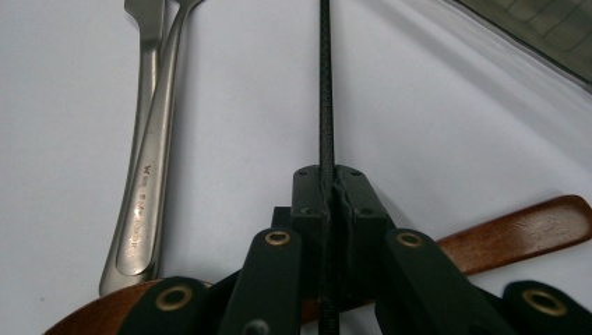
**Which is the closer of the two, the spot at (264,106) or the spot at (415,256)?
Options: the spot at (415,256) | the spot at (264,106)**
the spot at (415,256)

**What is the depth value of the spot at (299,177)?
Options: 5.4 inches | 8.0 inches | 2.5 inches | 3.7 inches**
3.7 inches

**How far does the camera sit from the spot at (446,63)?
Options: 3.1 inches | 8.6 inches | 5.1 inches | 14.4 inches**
5.1 inches

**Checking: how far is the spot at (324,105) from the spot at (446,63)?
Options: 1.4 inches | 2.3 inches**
2.3 inches

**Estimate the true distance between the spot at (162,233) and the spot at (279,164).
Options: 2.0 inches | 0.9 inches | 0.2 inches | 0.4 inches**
2.0 inches

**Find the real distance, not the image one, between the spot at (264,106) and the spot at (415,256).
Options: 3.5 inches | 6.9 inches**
3.5 inches

